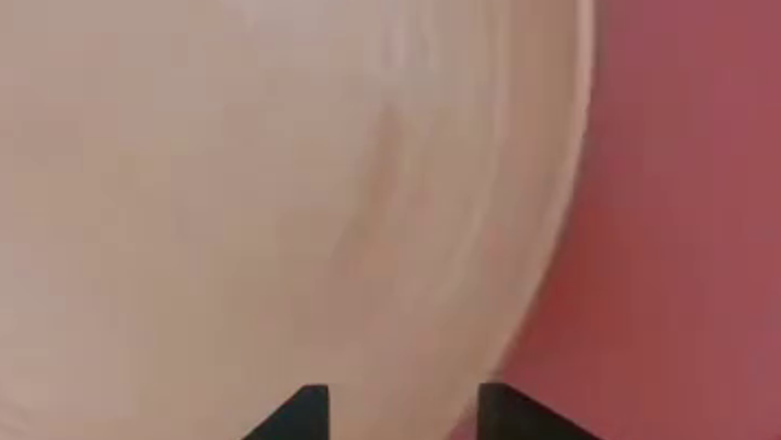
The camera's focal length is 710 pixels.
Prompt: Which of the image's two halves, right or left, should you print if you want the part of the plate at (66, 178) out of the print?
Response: right

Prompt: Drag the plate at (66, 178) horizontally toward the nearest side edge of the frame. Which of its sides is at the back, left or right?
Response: right

